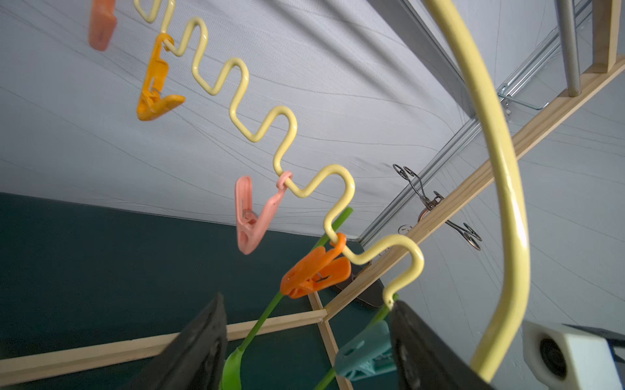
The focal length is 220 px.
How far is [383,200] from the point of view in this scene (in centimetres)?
76.6

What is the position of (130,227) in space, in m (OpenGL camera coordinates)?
(-0.347, -0.070, -0.425)

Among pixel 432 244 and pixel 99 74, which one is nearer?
pixel 99 74

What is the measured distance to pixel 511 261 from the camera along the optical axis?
0.071 m

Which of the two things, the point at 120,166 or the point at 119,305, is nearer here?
the point at 119,305

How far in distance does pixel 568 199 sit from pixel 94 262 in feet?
3.083

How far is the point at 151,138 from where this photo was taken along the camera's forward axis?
395 mm

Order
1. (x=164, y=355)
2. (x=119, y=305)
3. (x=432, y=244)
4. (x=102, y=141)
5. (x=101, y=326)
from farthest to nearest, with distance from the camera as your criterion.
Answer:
1. (x=432, y=244)
2. (x=102, y=141)
3. (x=119, y=305)
4. (x=101, y=326)
5. (x=164, y=355)

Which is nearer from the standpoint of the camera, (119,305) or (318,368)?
(119,305)

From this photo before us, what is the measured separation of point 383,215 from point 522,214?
776 mm

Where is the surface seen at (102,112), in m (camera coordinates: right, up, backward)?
(-0.327, 0.113, -0.346)

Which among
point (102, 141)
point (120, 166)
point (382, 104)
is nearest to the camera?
point (102, 141)

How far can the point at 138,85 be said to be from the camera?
339 mm

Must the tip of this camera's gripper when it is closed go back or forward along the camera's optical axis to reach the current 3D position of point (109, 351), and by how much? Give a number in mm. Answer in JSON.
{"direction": "forward", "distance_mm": 172}

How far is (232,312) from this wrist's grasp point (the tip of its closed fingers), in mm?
389

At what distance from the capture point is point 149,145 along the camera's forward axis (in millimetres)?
401

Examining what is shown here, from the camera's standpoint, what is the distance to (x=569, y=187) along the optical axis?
0.489m

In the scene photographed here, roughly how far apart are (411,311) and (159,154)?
18.73 inches

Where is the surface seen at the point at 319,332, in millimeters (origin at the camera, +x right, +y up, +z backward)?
(24, -297, -483)

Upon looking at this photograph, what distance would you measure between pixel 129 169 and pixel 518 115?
0.925m

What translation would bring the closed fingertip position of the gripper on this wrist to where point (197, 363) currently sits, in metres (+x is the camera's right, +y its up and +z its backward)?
(-0.036, -0.002, 0.025)

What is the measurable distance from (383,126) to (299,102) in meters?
0.235

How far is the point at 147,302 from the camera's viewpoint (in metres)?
0.354

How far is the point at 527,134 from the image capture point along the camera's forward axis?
0.921 ft

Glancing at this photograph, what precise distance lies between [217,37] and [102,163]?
0.296m

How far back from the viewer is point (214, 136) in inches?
16.99

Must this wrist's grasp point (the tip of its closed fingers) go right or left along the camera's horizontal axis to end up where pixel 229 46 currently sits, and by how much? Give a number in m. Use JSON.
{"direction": "left", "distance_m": 0.126}
